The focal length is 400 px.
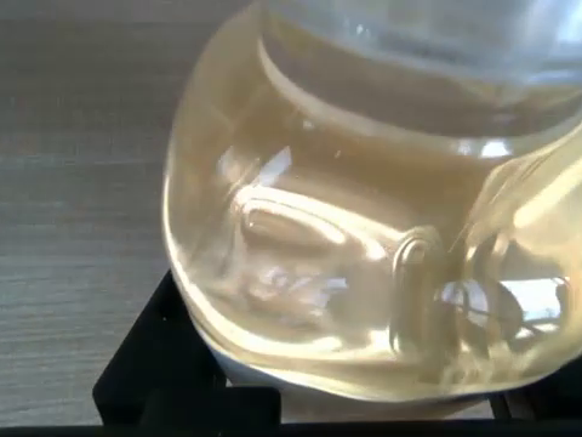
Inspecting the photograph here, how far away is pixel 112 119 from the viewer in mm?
231

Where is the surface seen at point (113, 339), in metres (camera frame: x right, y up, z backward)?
(-0.082, -0.055, -0.185)

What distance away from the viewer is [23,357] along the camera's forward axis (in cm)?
17.7

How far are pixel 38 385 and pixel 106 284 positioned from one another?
0.049 m

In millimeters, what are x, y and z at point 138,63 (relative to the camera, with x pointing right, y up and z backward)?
(-95, 97, -249)

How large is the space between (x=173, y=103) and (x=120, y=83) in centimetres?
3.5

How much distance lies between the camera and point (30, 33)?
0.248m

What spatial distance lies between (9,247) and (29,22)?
150 millimetres

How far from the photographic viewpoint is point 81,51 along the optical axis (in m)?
0.248

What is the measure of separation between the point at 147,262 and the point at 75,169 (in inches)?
2.64

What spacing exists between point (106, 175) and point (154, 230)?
4.2cm

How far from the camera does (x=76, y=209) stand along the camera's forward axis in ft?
0.679

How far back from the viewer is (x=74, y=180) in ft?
0.699

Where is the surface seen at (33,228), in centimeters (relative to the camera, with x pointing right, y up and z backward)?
(-12.8, -0.5, -20.0)

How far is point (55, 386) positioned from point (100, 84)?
0.167m

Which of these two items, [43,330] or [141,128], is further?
[141,128]

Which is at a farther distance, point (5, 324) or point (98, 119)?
point (98, 119)

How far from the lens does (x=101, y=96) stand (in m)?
0.237

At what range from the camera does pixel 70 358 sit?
17.9cm

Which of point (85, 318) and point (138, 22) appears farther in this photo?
point (138, 22)

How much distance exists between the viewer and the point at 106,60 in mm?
248
